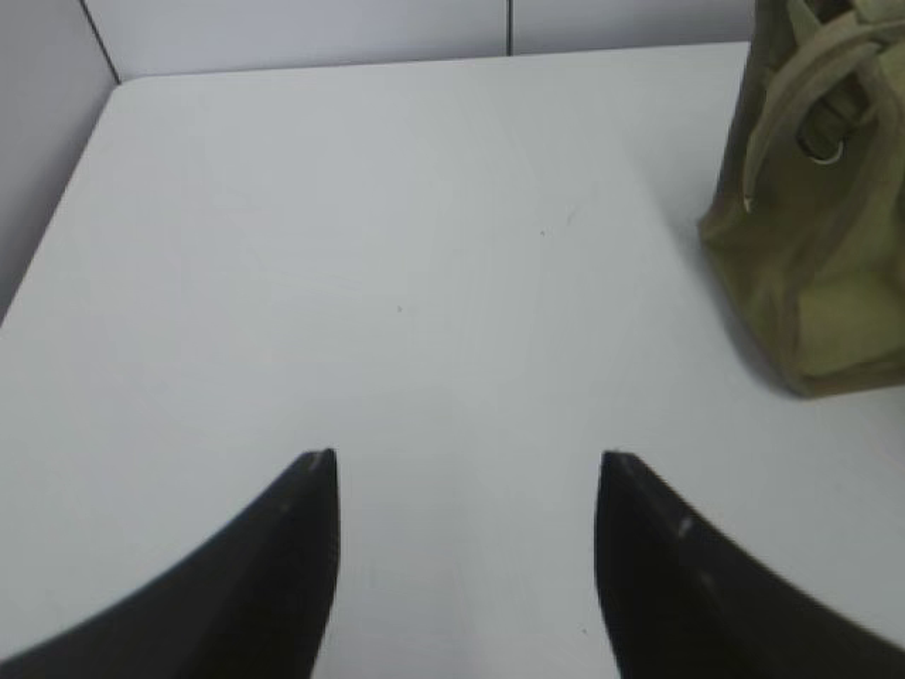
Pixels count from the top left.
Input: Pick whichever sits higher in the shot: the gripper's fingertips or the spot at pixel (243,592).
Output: the gripper's fingertips
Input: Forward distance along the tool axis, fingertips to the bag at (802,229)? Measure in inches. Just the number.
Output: 11.5
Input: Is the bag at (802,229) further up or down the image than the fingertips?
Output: up
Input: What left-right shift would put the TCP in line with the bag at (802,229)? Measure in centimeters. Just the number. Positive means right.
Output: 19.6
